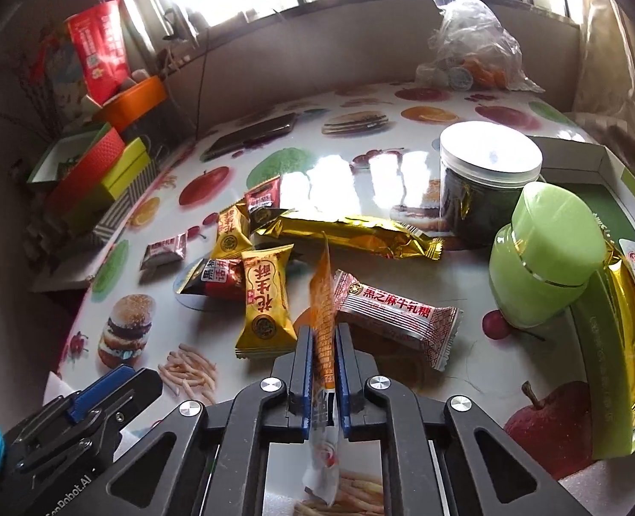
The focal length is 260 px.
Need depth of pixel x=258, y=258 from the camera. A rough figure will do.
17 cm.
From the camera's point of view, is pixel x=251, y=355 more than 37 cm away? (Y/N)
N.
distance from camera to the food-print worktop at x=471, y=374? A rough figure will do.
11 cm.
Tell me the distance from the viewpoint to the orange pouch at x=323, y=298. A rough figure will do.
12 cm.
